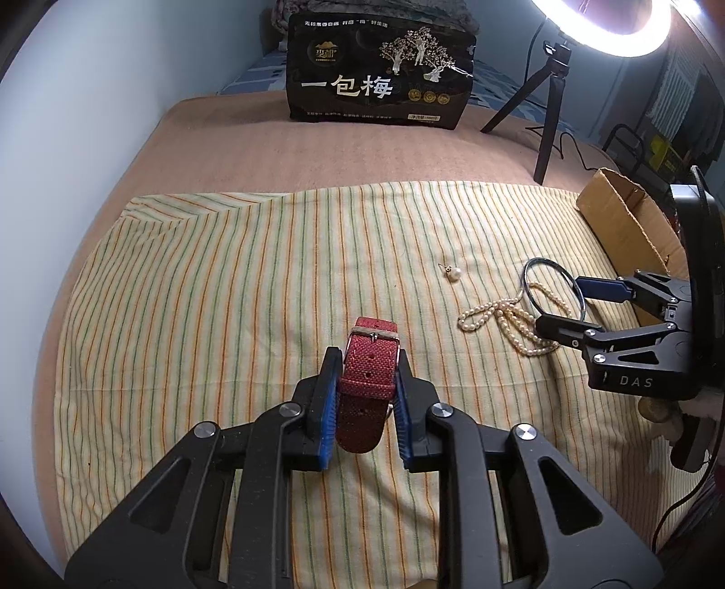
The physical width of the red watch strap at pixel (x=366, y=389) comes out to 1.9 centimeters.
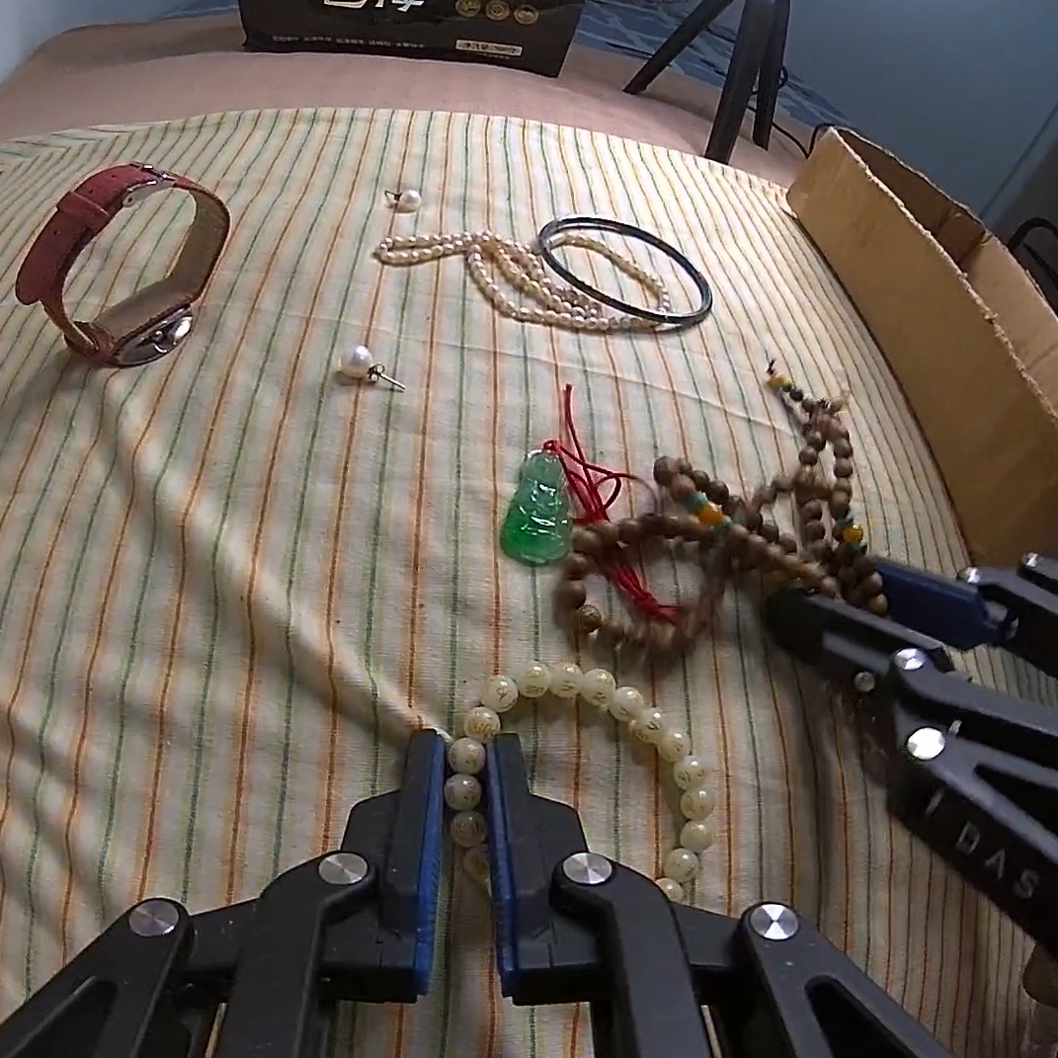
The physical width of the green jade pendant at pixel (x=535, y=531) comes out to 1.5 centimeters.
